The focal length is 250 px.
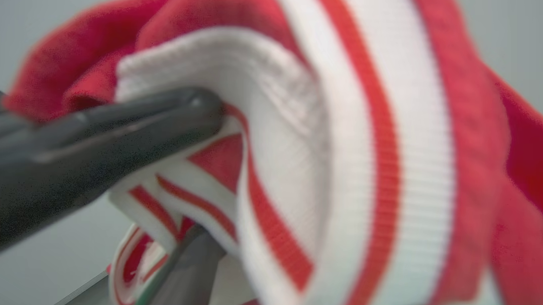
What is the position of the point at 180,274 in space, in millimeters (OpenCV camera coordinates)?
(-24, 33, 65)

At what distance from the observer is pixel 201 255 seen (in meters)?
0.074

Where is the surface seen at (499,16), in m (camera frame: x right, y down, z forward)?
(0.397, -0.239, 0.406)

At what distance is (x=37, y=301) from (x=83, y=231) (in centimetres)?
16.1

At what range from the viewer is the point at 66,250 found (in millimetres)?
511

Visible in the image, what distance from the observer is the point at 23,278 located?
1.505 feet

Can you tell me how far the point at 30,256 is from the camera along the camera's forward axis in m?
0.461

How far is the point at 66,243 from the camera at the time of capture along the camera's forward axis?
0.509 metres

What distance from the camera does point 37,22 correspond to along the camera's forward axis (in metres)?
0.437

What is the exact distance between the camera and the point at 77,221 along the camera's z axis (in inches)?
20.34

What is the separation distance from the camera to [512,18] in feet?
1.301
